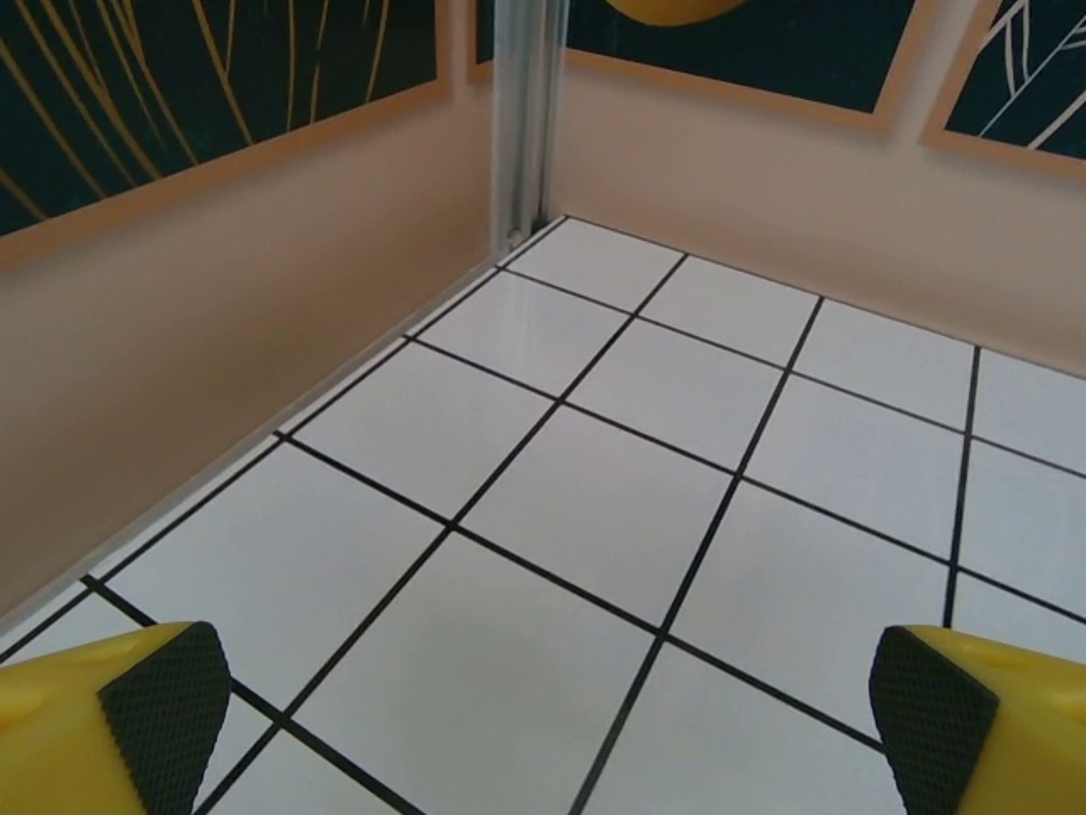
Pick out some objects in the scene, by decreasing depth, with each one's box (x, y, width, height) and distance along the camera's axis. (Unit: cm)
- metal corner post: [492, 0, 76, 256]; 45.8 cm
- framed botanical picture: [568, 0, 369, 131]; 40.4 cm
- framed botanical picture: [923, 0, 163, 180]; 37.1 cm
- framed botanical picture: [0, 0, 448, 265]; 26.2 cm

